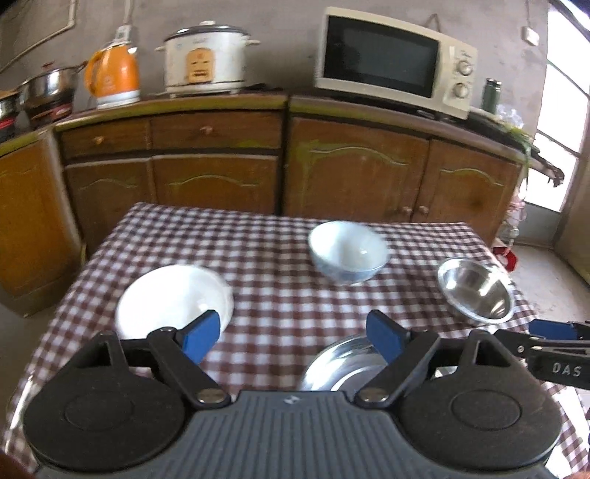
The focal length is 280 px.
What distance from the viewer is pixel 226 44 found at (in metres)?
0.607

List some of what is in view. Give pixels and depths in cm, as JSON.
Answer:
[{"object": "steel bowl", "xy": [476, 295], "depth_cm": 43.4}, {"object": "rice cooker", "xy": [205, 61], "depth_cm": 60.8}, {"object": "steel plate", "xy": [341, 363], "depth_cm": 31.1}, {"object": "microwave", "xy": [395, 70], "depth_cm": 58.7}, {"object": "orange kettle", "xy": [113, 77], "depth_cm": 60.6}, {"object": "white plate", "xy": [173, 300], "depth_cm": 35.9}]

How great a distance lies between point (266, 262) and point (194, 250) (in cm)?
13.9

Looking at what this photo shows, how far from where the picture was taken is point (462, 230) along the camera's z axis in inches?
25.05

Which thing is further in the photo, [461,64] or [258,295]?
[461,64]

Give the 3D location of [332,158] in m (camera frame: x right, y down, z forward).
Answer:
(0.098, -0.236, 0.672)

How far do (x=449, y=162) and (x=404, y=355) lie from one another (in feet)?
2.485

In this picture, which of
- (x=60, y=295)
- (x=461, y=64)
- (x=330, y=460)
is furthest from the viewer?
(x=60, y=295)

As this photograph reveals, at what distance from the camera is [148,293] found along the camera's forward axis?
1.118ft

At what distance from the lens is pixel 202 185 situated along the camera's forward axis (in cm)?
72.6

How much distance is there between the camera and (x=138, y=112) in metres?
0.591

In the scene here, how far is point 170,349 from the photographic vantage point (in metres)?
0.080

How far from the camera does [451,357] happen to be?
3.14 inches

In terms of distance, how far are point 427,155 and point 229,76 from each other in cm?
60.7

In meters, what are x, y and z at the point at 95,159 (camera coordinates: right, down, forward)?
(-0.619, -0.285, 0.660)

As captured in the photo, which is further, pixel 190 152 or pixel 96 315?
pixel 190 152

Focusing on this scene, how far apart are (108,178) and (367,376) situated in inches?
33.82

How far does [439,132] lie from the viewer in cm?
60.6
